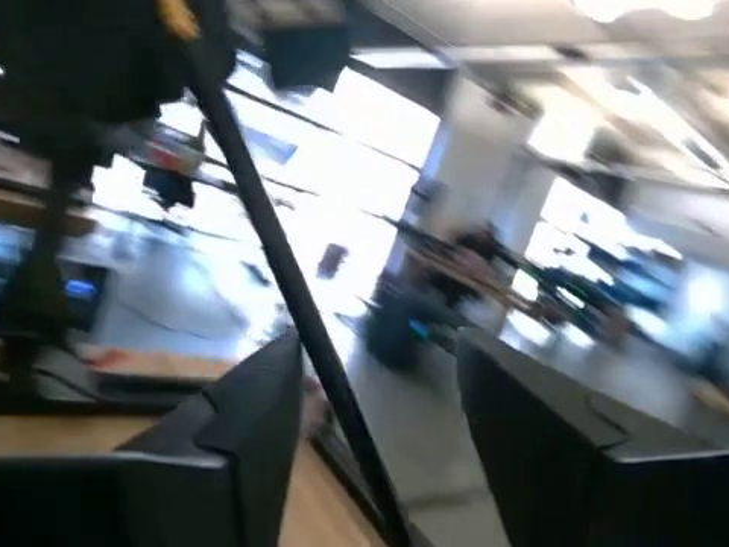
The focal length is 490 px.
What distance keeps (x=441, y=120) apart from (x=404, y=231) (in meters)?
1.354

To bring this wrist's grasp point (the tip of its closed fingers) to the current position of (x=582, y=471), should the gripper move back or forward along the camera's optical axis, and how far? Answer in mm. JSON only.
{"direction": "back", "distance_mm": 43}

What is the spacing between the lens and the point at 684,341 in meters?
4.810

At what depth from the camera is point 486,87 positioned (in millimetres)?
4856

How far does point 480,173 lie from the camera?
5.017 metres

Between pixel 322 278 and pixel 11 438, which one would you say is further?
pixel 322 278

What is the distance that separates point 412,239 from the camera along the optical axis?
13.314 ft

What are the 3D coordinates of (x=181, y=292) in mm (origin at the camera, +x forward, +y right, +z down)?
(3533, -1332, 137)

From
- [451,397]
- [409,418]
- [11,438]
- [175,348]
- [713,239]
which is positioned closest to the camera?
[11,438]

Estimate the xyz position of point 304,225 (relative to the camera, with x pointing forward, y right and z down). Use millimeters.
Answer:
(4949, -608, -482)

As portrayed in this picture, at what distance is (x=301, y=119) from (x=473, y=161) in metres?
1.757

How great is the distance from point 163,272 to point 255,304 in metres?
0.767

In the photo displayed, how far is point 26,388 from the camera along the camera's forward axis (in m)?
0.529

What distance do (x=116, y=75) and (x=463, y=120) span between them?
508.6 centimetres

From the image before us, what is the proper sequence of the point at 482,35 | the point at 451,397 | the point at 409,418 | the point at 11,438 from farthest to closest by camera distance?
the point at 482,35, the point at 451,397, the point at 409,418, the point at 11,438

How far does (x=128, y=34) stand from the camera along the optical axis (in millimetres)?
136

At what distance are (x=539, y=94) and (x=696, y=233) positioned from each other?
1.984 meters

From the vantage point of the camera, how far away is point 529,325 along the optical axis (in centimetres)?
428.4

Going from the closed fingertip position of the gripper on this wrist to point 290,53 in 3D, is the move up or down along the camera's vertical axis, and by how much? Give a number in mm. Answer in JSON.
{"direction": "up", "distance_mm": 109}

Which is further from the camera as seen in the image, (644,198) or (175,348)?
(644,198)

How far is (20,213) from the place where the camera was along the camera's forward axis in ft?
4.245

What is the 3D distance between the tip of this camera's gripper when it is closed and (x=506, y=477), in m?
0.034

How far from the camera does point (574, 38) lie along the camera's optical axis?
12.241ft

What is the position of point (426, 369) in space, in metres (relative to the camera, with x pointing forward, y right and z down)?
(3.780, 0.463, 0.732)

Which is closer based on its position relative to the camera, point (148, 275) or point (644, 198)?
point (148, 275)

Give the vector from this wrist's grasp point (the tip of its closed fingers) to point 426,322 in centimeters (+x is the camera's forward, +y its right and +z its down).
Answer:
(352.8, 43.9, 34.2)

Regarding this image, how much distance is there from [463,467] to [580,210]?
3253 millimetres
